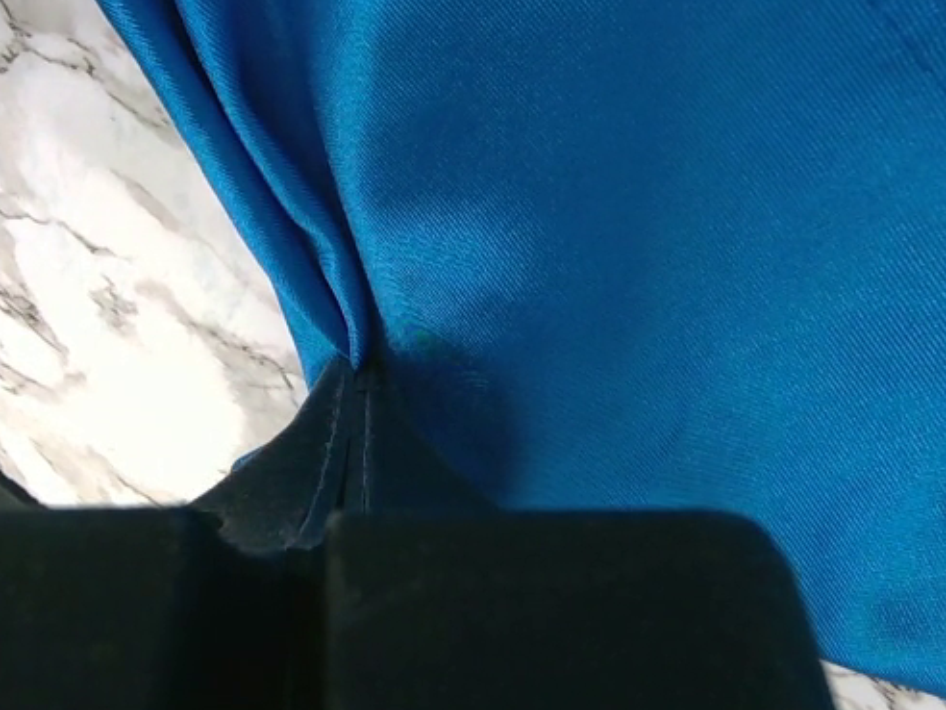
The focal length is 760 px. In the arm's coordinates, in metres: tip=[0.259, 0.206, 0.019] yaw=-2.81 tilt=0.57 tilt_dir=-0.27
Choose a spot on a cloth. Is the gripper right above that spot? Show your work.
Cloth: at (589, 118)
Going straight down, the gripper lands at: (379, 355)
Error right in the image ≈ 0.038 m
Error up in the image ≈ 0.057 m
Image right, in the arm's axes = (cos(yaw), sin(yaw)) = (cos(-2.81), sin(-2.81)) = (-0.946, -0.326)
Image up, in the arm's axes = (-sin(yaw), cos(yaw)) = (0.326, -0.946)
Move = error right × image right + error up × image up = 0.038 × (-0.946, -0.326) + 0.057 × (0.326, -0.946) = (-0.017, -0.066) m
New position = tip + move = (0.259, 0.206) + (-0.017, -0.066) = (0.242, 0.140) m
Distance to move = √((-0.017)² + (-0.066)²) = 0.068 m
Lined up (within 0.02 m)? 0.068 ≥ 0.02, so no
